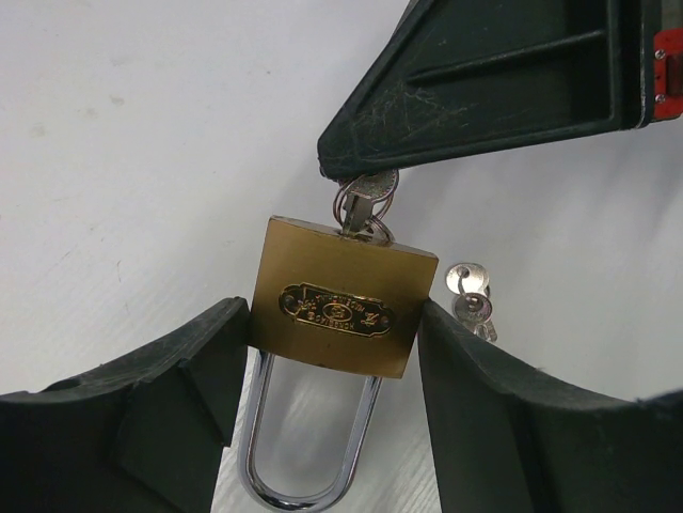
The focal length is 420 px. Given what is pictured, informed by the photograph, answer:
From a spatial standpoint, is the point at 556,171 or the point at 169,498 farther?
the point at 556,171

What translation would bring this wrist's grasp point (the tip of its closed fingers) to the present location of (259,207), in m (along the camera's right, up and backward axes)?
(-0.044, 0.046, -0.087)

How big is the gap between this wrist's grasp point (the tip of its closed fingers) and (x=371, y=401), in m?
0.040

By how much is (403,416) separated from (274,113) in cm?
19.0

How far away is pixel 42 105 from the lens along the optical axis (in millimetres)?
249

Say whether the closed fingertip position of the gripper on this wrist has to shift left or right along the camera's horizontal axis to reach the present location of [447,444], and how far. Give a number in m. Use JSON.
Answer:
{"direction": "right", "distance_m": 0.030}

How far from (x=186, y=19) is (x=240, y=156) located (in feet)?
0.378

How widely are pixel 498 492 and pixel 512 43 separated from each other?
108 millimetres

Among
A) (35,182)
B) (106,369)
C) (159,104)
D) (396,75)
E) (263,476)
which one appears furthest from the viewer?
(159,104)

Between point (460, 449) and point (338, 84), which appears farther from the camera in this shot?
point (338, 84)

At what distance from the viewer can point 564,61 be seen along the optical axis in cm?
11.1

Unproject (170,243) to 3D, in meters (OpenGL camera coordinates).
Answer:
(-0.096, 0.009, -0.226)

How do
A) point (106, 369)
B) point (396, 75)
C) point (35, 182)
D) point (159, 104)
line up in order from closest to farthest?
1. point (106, 369)
2. point (396, 75)
3. point (35, 182)
4. point (159, 104)

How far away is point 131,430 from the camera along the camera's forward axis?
6.9 centimetres

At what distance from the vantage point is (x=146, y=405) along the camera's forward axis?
2.92 inches

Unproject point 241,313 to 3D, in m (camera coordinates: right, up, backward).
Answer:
(-0.034, -0.017, -0.136)

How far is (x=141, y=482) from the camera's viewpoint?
0.074 meters

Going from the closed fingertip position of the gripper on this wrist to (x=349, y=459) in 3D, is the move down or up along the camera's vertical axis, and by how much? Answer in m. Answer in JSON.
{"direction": "down", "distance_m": 0.060}

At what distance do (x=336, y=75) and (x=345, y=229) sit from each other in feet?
0.544

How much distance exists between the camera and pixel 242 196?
23.9cm

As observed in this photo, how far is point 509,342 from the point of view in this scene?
22.1 cm

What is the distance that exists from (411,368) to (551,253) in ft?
0.349

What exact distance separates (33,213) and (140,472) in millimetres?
215

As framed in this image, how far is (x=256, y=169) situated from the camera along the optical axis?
0.803 feet

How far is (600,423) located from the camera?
0.143 ft

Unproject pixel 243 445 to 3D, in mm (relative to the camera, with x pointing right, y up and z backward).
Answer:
(-39, -70, -158)
